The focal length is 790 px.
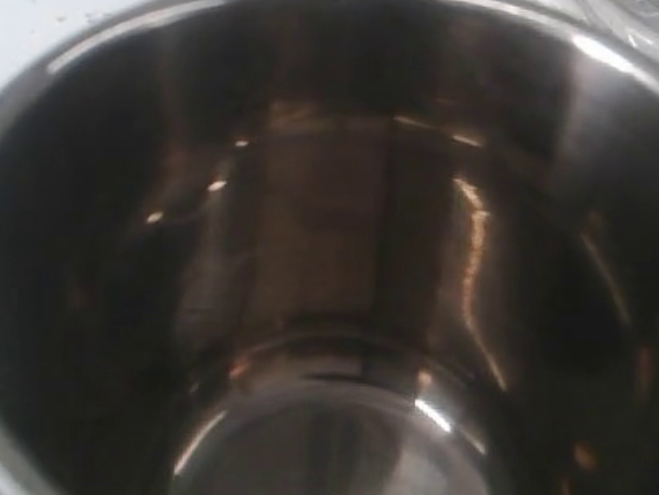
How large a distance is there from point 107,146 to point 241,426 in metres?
0.06

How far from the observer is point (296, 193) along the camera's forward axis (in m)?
0.12

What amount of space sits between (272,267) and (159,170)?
0.089 ft

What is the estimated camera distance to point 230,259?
12.4cm

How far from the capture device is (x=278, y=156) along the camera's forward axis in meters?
0.12

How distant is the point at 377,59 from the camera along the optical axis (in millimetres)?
105

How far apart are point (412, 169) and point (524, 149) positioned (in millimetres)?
17

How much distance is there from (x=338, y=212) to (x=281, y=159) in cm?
1.3

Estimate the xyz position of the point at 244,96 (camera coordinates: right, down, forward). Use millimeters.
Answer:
(-12, -21, 107)

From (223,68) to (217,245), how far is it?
0.03 meters

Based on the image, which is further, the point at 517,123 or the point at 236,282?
the point at 236,282

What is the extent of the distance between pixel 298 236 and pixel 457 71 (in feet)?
0.12

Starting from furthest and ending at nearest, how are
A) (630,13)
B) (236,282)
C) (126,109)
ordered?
(630,13), (236,282), (126,109)

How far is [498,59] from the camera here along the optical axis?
0.10 metres

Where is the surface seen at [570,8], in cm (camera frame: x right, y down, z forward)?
(6.4, -6.3, 20.7)

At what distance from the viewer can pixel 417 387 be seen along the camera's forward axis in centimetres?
13.8

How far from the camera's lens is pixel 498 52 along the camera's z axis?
0.10 m

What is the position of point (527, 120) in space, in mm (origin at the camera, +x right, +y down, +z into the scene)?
(26, -17, 103)

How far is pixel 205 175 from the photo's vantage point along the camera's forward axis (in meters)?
0.11

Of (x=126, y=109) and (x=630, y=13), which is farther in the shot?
(x=630, y=13)

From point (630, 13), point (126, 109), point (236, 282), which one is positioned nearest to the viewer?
point (126, 109)

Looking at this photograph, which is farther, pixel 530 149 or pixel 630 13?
pixel 630 13

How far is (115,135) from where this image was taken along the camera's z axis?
9.9cm
